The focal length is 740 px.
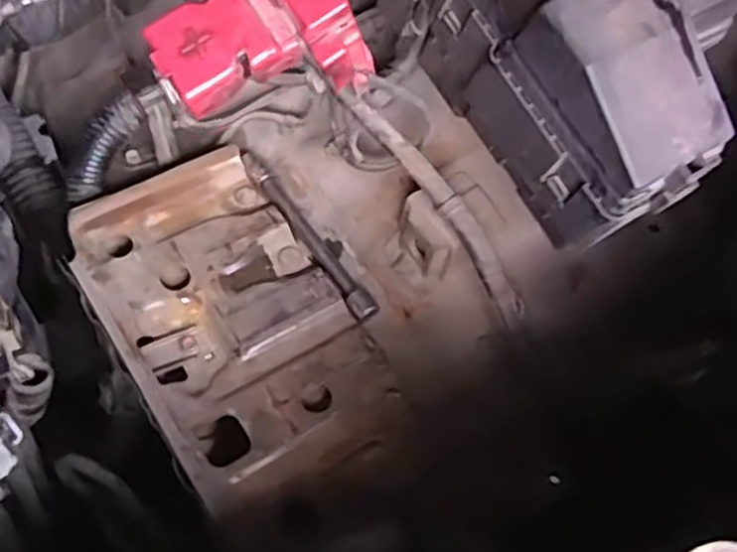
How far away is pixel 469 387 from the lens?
0.50m

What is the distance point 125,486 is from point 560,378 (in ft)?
0.96

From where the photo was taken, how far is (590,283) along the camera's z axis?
49.7 cm

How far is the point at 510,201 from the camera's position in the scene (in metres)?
0.51

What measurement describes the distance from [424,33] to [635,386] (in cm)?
25.7

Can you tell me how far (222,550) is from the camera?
45.1 centimetres

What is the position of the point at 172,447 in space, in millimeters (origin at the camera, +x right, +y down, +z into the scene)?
(-120, 105, 454)

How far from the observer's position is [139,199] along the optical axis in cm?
54.7

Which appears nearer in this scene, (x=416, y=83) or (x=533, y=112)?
(x=533, y=112)

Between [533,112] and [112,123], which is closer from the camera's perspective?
[533,112]

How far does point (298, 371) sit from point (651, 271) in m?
0.24

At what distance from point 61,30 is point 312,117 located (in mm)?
216

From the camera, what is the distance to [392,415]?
0.49 m

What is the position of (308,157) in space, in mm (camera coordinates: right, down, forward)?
(-46, -92, 575)

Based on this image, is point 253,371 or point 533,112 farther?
point 253,371

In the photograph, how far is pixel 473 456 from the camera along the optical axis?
1.658 feet

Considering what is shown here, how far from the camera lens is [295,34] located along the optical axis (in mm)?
378

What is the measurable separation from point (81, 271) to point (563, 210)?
12.78 inches

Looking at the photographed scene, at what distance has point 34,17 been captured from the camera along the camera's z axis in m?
0.57

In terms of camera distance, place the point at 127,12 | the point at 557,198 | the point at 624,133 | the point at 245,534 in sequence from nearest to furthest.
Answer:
the point at 624,133 → the point at 557,198 → the point at 245,534 → the point at 127,12

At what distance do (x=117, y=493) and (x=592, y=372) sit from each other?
32.0 cm

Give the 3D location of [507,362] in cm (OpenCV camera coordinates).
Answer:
(9.3, 5.8, 50.0)

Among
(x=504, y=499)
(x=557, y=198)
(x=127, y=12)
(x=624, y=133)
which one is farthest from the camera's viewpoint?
(x=127, y=12)
